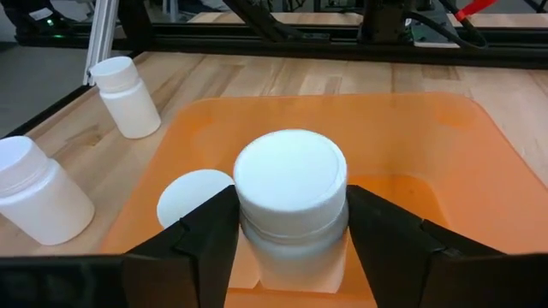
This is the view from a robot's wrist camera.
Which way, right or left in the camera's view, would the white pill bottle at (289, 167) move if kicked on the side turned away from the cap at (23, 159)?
Left.
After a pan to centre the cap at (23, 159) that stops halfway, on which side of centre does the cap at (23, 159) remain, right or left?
Left.
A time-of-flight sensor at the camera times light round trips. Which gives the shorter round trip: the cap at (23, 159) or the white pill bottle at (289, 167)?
The white pill bottle.
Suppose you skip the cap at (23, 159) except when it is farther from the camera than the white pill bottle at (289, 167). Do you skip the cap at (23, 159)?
No.
